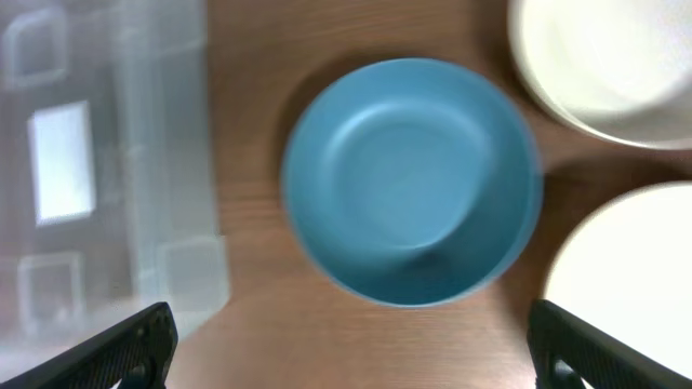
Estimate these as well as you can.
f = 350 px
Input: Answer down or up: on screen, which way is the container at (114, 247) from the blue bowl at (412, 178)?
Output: Down.
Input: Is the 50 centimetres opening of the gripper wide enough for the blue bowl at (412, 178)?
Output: Yes.
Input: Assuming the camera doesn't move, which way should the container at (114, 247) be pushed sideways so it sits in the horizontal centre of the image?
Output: Right.
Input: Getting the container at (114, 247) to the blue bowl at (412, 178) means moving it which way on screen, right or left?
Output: Right.
